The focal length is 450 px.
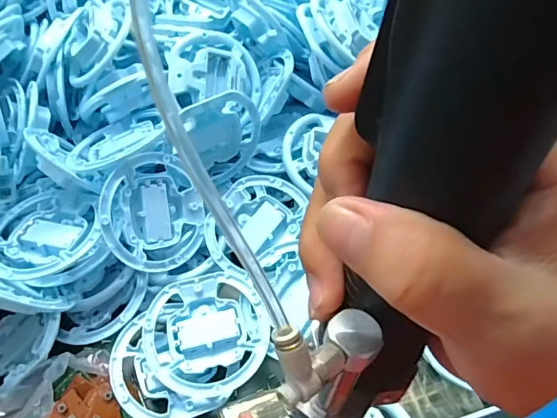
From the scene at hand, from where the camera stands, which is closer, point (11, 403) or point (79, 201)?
point (11, 403)

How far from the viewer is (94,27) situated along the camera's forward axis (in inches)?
16.79

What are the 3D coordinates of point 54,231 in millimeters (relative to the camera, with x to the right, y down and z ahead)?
(-203, 21, 393)

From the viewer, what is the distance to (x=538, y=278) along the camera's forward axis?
114mm

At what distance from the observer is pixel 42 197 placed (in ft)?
1.365

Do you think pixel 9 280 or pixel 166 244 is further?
pixel 166 244

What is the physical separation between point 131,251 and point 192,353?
0.340ft

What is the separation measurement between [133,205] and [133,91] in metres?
0.115

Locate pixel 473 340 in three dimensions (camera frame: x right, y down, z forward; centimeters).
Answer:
(4.4, 3.0, 10.6)

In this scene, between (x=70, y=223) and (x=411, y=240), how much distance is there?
1.222 ft

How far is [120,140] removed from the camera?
429 mm

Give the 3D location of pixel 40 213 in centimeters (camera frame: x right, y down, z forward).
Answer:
(-22.2, 0.4, 40.4)

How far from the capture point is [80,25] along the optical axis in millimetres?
459

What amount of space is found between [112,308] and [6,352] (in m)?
0.096

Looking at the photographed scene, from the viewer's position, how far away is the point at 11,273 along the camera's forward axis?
351 mm

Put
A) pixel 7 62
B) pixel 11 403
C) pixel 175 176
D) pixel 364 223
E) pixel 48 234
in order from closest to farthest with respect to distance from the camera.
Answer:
pixel 364 223 < pixel 11 403 < pixel 48 234 < pixel 175 176 < pixel 7 62

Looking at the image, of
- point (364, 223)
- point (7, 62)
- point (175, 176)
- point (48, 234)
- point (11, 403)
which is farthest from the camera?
point (7, 62)

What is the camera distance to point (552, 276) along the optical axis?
11.4 cm

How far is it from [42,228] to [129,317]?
113 millimetres

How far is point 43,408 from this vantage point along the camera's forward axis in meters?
0.337

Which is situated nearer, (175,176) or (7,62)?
(175,176)

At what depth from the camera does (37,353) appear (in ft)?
1.154
